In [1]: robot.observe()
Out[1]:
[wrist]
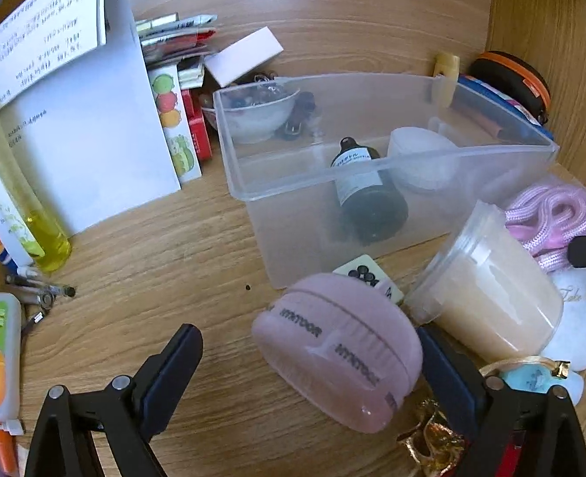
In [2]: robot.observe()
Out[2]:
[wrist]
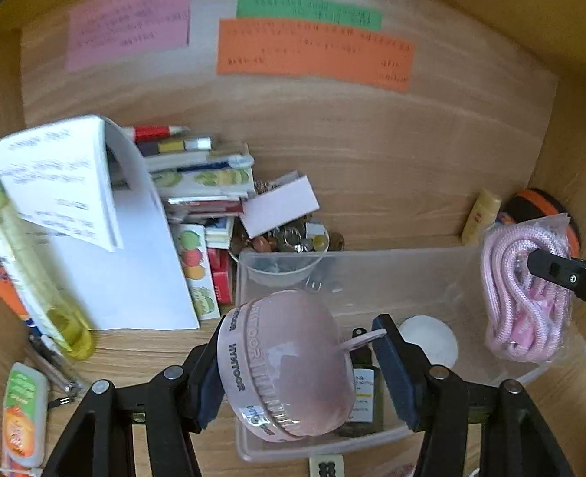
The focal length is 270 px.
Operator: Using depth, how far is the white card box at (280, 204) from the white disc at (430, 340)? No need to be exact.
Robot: 186 millimeters
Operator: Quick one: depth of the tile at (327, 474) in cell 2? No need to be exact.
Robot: 132 millimeters
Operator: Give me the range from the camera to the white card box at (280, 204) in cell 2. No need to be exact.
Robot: 243 millimeters
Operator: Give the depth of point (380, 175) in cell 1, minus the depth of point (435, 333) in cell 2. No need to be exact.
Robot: -104 millimeters
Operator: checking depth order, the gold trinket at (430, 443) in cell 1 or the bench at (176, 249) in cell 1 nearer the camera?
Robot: the gold trinket
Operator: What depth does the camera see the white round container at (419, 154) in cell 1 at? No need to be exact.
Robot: 106 millimeters
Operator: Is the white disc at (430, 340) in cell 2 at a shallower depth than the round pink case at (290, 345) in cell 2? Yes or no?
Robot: no
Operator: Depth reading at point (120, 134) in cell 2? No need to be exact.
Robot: 103 millimeters
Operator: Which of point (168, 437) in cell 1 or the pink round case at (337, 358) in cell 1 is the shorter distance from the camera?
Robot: the pink round case at (337, 358) in cell 1
